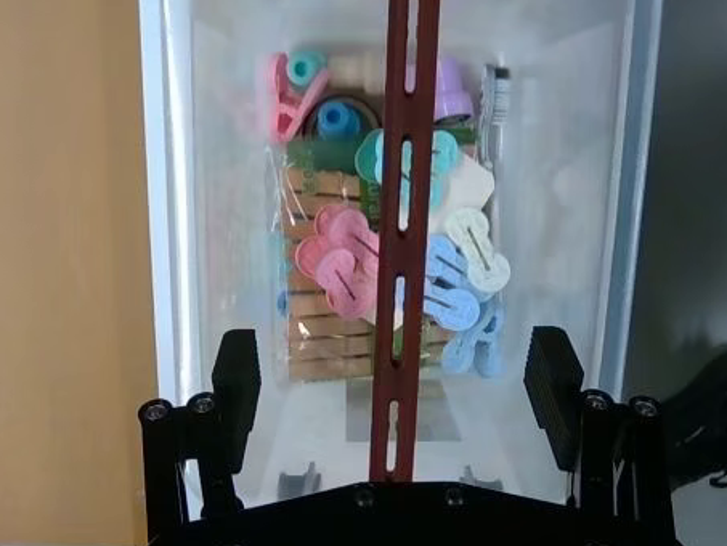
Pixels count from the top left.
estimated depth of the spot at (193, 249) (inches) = 10
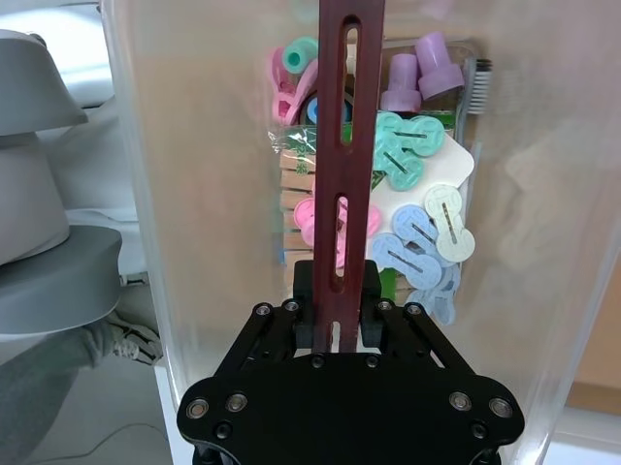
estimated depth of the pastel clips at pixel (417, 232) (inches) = 10
